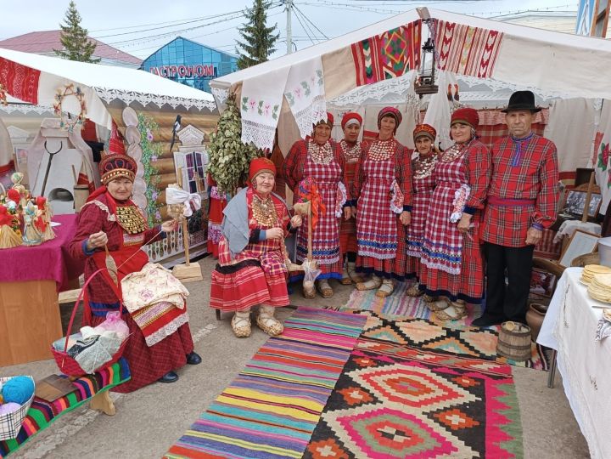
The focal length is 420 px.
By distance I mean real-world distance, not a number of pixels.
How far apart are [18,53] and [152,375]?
4.52 meters

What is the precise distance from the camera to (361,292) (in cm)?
477

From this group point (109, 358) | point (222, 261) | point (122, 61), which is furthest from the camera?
point (122, 61)

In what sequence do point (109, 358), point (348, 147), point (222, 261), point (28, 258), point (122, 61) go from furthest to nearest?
1. point (122, 61)
2. point (348, 147)
3. point (222, 261)
4. point (28, 258)
5. point (109, 358)

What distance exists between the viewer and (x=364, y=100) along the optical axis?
6227mm

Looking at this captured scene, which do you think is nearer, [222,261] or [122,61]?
[222,261]

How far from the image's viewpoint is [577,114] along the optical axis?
5.51 meters

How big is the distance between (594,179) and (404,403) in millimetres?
3891

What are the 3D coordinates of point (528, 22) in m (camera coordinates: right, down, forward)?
(5.99, -5.56, 11.31)

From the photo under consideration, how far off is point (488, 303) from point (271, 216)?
222cm

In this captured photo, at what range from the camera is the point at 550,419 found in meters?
2.65

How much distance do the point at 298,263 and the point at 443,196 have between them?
70.7 inches

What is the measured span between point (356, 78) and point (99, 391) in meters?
2.88

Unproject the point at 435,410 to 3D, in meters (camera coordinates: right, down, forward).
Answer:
(0.85, 1.18, 2.74)

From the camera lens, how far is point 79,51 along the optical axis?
2456 centimetres

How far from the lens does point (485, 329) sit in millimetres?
3924

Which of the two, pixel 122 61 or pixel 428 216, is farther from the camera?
pixel 122 61

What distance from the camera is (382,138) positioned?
4410 mm

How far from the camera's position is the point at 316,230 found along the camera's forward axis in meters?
4.47

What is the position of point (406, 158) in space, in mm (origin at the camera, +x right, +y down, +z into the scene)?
(1033, -728, 4320)

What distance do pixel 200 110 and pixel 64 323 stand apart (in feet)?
13.0

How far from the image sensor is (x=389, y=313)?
4254 mm

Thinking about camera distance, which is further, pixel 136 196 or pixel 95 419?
pixel 136 196
